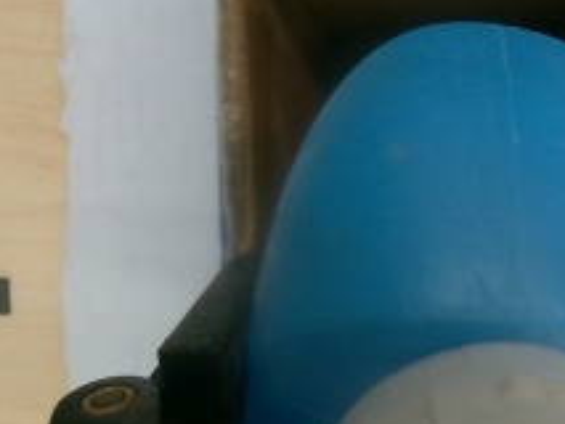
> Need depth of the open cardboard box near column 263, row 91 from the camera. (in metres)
0.136 metres
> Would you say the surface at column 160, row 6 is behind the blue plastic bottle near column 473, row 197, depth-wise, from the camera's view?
yes
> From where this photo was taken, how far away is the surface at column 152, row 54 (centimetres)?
30.1 centimetres
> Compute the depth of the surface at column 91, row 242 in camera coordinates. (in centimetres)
32.2 centimetres
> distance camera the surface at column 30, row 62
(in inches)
12.9 inches
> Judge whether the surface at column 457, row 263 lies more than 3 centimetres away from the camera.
yes
